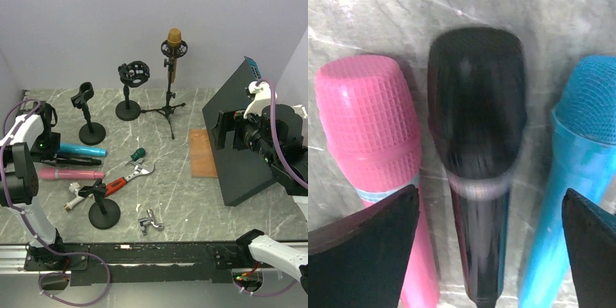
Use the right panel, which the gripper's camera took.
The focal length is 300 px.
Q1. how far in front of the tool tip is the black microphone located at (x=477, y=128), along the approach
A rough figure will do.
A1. 0.01 metres

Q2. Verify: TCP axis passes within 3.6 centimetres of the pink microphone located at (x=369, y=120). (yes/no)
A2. no

